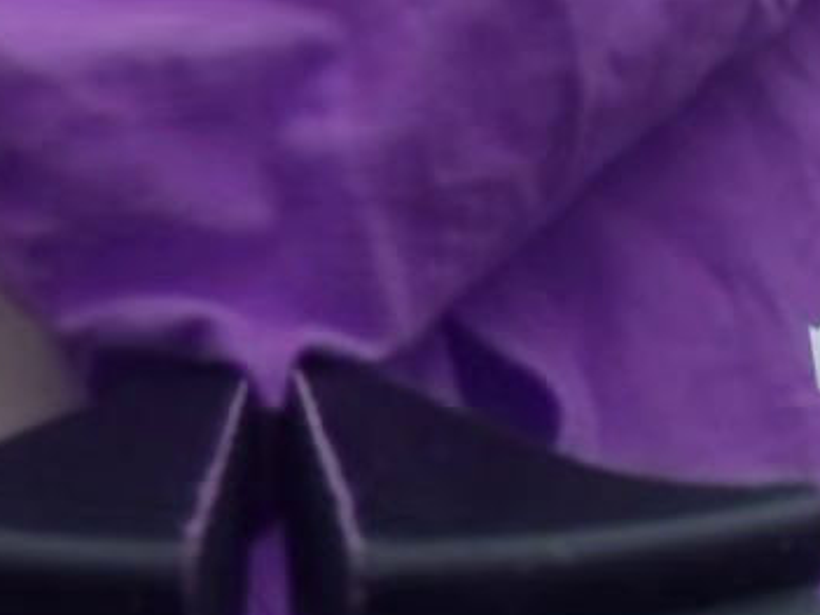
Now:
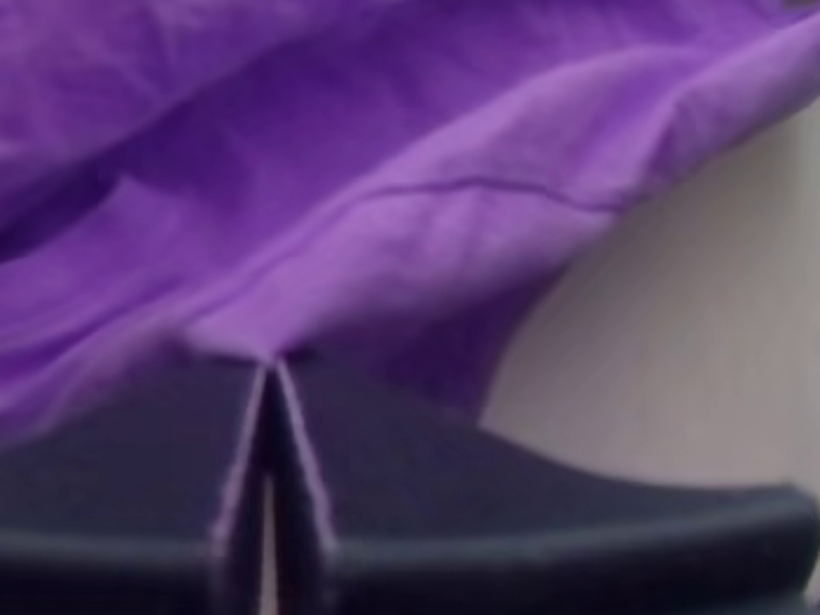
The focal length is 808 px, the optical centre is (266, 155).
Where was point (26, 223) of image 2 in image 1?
hidden
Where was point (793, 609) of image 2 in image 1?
on the gripper
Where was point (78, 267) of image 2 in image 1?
hidden
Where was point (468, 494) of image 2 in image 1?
on the gripper
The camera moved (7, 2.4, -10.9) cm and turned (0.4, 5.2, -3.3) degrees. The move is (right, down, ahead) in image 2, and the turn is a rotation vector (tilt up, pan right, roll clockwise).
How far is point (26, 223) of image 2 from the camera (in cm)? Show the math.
Match in image 1: hidden, so can't triangulate
Depth by eye: about 23.5 cm
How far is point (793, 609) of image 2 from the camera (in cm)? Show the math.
Match in image 1: it moves with the camera, so can't triangulate
Depth by eye: about 3.9 cm
